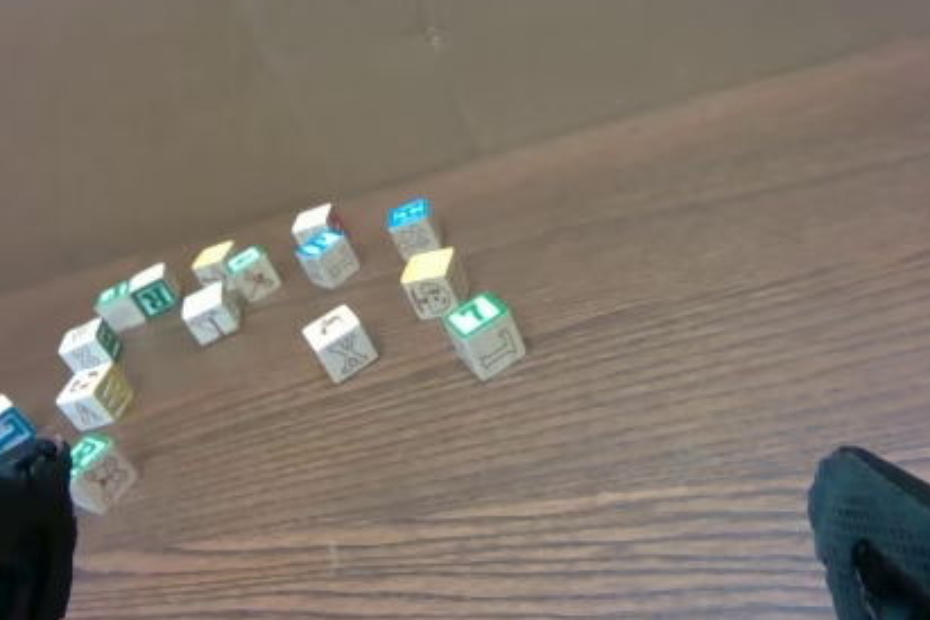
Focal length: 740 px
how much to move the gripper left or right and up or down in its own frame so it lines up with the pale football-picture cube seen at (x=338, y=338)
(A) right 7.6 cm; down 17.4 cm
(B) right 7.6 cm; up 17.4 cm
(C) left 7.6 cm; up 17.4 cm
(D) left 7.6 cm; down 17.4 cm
D
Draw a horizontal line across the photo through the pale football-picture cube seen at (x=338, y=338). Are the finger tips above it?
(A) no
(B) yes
A
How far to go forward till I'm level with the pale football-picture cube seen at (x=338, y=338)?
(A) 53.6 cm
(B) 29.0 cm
B
